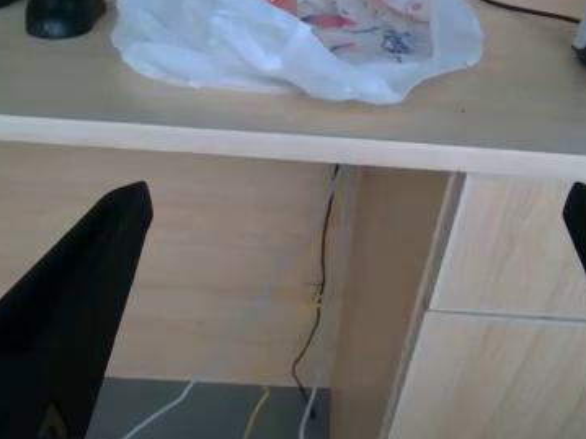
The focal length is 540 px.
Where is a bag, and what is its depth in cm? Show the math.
Location: (382, 31)
Edge pixels: (118, 10), (472, 10)
Size in pixels = 472 - 118 = 354 px
Physical size ≈ 30.2 cm
Depth = focal length · physical size / size in pixels = 540 · 30.2 / 354 = 46.1 cm
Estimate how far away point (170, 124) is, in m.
0.342
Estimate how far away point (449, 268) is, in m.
0.412
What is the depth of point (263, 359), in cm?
123.3
